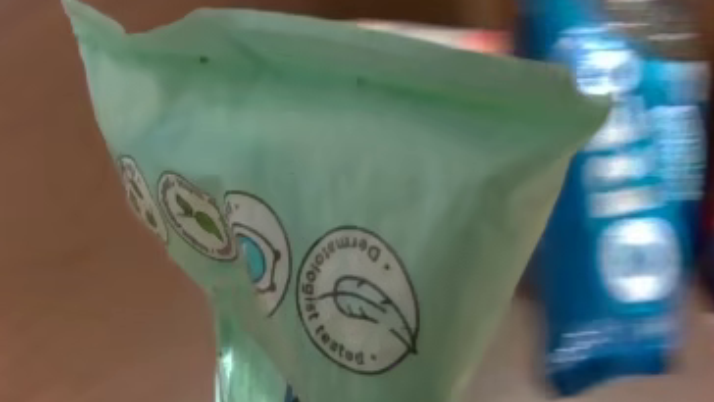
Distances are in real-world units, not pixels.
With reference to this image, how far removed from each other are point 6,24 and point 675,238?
0.856ft

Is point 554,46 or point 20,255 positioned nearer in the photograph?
point 554,46

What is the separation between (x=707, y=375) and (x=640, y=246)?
8.0 centimetres

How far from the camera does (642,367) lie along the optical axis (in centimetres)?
23.6

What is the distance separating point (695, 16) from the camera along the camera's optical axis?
0.238 meters

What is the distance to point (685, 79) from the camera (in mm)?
211

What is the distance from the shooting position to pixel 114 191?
0.829ft

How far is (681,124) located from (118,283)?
0.718 feet

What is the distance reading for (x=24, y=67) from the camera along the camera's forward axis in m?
0.247

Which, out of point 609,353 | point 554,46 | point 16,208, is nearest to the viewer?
point 554,46

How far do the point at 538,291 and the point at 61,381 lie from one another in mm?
198

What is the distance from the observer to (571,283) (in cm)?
22.7

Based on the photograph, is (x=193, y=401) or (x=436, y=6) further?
(x=193, y=401)

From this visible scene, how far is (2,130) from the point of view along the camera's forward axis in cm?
25.1

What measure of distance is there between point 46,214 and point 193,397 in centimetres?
9.6

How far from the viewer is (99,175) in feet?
0.827

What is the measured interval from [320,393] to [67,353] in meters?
0.224

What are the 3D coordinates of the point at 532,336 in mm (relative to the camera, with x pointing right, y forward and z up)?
(71, 256, -55)

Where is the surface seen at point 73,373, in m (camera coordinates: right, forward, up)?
(-0.119, 0.263, -0.072)

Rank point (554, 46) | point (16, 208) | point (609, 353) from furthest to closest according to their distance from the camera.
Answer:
point (16, 208)
point (609, 353)
point (554, 46)

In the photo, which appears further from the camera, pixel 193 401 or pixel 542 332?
pixel 193 401

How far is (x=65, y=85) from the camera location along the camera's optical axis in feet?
0.812

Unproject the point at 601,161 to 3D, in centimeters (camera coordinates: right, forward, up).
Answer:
(8.2, 21.5, 1.3)
